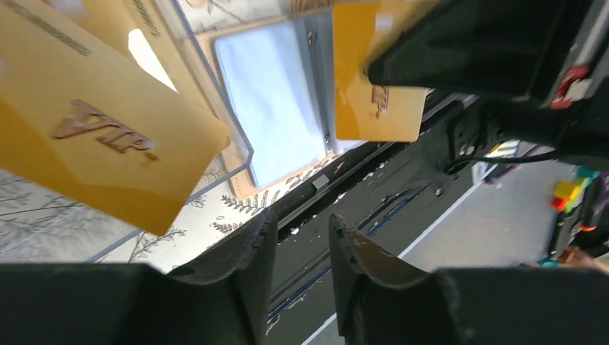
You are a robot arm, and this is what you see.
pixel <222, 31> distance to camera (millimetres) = 174
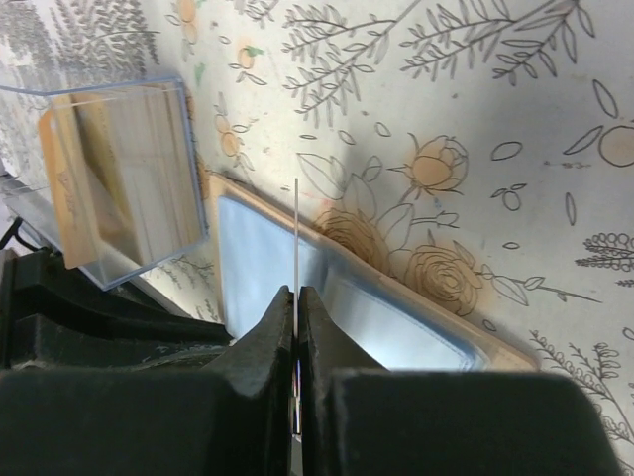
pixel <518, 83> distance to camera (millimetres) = 109
